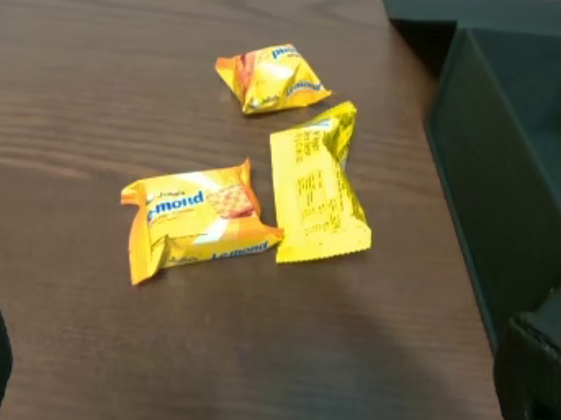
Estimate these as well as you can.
After a 90-degree clockwise rotation of the image, is the yellow candy packet near (323, 224) positioned above or below the Apollo packet near (197, 223)?
=> below
Starting at the yellow candy packet near (323, 224) in the picture, which direction, left or right, leads horizontally to the Apollo packet near (197, 223)?
=> left
